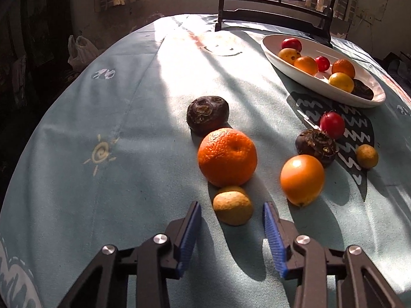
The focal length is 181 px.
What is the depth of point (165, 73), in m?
0.23
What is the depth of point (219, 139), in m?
0.12
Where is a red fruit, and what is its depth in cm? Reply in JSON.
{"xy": [332, 125], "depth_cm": 17.1}
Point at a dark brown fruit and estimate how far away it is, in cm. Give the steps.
Pixel: (207, 114)
Edges: (187, 123), (228, 106)
Apparent size = sqrt((228 - 187)**2 + (123 - 106)**2) = 44 px
Actual size ~ 4.2 cm
Distance = focal length * actual size / apparent size = 181 * 4.2 / 44 = 17.3 cm
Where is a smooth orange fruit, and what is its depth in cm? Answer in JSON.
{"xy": [302, 179], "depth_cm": 11.8}
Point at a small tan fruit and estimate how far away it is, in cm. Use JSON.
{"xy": [232, 205], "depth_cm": 10.9}
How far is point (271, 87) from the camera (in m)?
0.23
